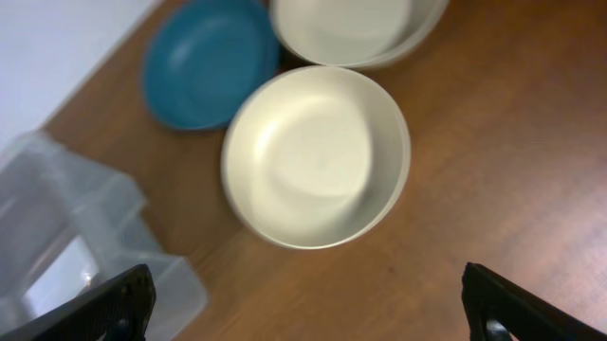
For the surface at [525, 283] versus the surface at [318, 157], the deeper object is the surface at [318, 157].
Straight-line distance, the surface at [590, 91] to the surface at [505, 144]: 10 centimeters.
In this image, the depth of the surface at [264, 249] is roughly 37 centimeters.
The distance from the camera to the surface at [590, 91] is 31 centimeters.
